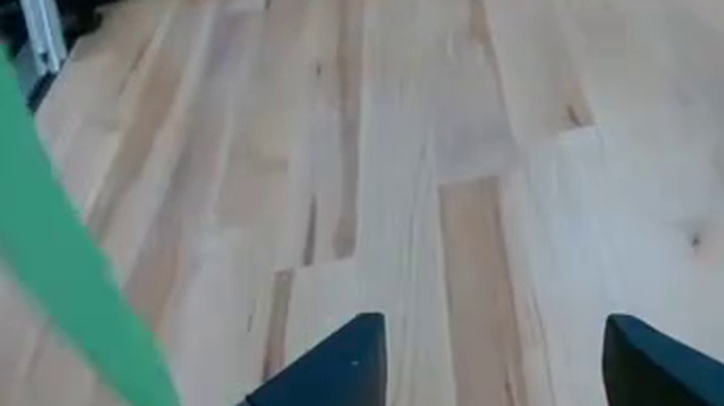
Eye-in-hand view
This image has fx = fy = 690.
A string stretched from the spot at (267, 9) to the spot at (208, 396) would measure 35.2 cm.
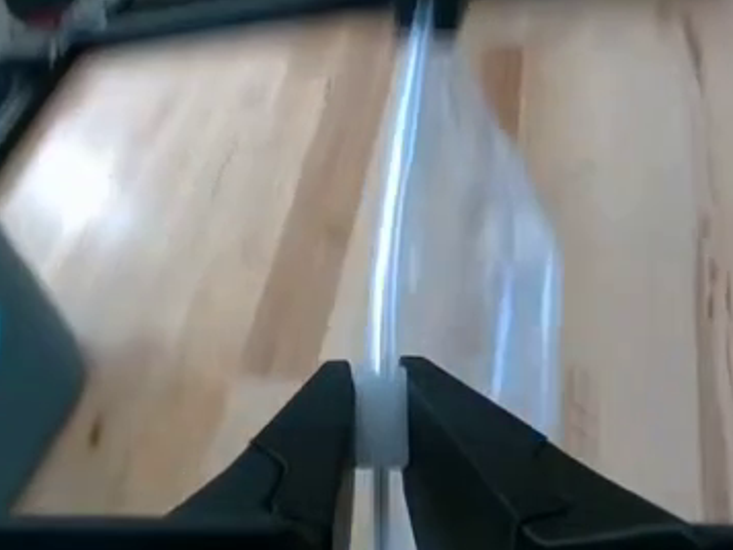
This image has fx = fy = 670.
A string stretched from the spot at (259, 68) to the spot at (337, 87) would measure 8.2 cm.
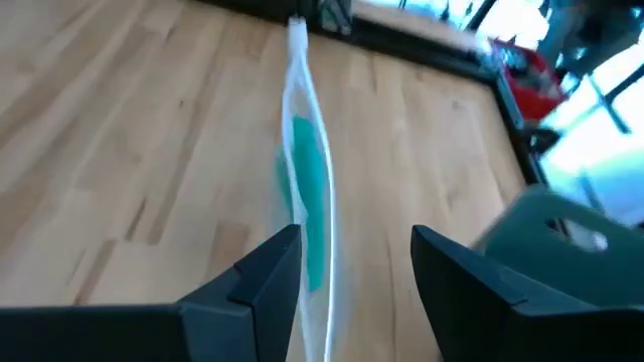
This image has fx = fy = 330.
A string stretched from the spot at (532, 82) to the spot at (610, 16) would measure 72.1 cm.
